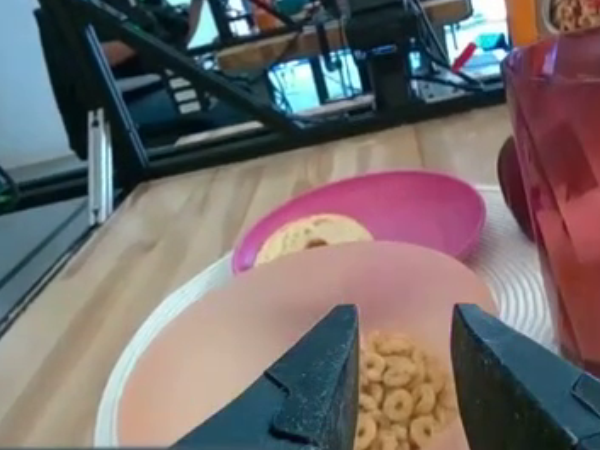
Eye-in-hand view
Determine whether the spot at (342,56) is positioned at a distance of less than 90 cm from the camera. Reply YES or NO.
NO
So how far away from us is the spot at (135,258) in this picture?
It's 55.2 cm away.
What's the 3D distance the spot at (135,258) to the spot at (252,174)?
I'd say 18.8 cm.
